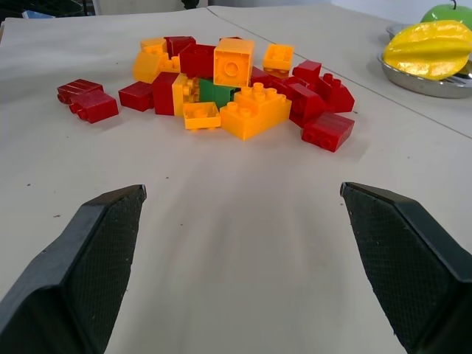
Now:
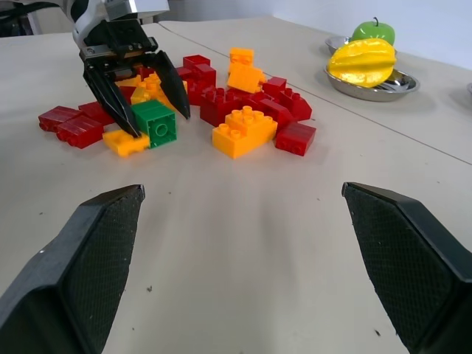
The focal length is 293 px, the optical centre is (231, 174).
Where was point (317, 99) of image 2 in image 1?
[365, 91]
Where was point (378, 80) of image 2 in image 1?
[447, 73]
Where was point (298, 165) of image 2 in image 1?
[325, 160]
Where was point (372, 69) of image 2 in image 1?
[439, 58]
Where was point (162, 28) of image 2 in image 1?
[209, 12]
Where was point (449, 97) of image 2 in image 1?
out of view
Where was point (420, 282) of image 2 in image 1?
on the gripper
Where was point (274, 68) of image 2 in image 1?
[321, 56]
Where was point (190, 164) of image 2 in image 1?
[199, 148]
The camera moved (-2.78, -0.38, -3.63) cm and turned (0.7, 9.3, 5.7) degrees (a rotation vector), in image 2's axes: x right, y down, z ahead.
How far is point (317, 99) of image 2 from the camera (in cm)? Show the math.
Match in image 1: (365, 91)
Lens distortion: small
Corrected for the turn = (365, 91) rotated by (-0.7, -9.3, -5.7) degrees = (303, 89)
Shift in x = 303 - 317 = -14 px
Pixels from centre = 303 - 231 = 72 px
Depth = (focal length * move right - pixels from centre * move ahead) / shift = (293 * (-2.78) - 72 * (-3.63)) / (-14) = (-814.54 - (-261.36)) / (-14) = -553.18 / (-14) = 39.5 cm
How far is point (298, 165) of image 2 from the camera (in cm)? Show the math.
Match in image 1: (325, 160)
Lens distortion: small
Corrected for the turn = (325, 160) rotated by (-0.7, -9.3, -5.7) degrees = (273, 157)
Shift in x = 273 - 298 = -25 px
Pixels from centre = 273 - 231 = 42 px
Depth = (focal length * move right - pixels from centre * move ahead) / shift = (293 * (-2.78) - 42 * (-3.63)) / (-25) = (-814.54 - (-152.46)) / (-25) = -662.08 / (-25) = 26.5 cm
